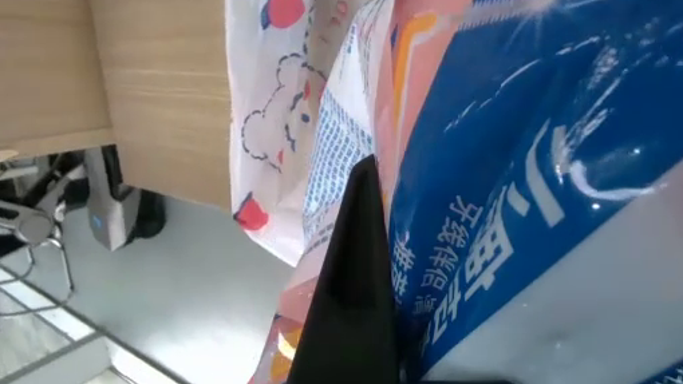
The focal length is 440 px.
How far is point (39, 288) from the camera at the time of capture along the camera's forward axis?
2851 millimetres

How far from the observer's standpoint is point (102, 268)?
7.474 feet

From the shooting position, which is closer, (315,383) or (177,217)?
(315,383)

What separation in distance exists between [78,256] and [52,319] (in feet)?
2.021

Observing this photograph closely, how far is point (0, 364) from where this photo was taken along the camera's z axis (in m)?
3.445

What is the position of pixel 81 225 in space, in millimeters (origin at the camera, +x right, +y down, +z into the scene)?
(-1340, 173, 2314)

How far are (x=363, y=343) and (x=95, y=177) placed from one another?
1809 millimetres

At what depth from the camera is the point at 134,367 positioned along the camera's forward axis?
230.4cm

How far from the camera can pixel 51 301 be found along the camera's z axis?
2.753 m

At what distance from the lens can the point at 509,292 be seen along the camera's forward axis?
59 mm

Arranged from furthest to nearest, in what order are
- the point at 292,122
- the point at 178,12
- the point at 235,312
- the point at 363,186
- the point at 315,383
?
the point at 235,312
the point at 178,12
the point at 292,122
the point at 363,186
the point at 315,383

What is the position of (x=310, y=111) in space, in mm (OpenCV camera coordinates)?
(-21, -56, 306)

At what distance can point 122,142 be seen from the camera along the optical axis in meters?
0.511

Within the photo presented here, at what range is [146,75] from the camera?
0.447 meters

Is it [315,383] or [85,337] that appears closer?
[315,383]

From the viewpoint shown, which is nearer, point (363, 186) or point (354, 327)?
point (354, 327)

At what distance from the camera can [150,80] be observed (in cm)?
44.6

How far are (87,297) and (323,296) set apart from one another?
282.3 centimetres

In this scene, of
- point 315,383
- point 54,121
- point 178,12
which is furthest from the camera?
point 54,121

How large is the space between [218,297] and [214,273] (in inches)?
3.95

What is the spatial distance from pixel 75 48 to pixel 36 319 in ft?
9.811

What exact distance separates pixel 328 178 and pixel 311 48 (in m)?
0.181

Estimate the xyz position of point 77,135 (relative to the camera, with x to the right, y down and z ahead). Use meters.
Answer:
(-0.304, -0.065, 0.519)
